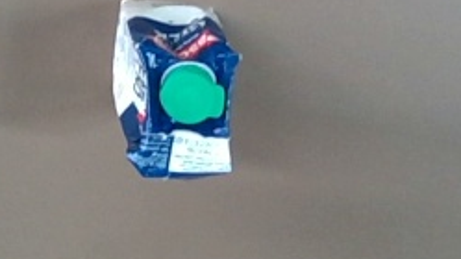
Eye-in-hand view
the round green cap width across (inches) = 1.4
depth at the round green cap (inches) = 15.5
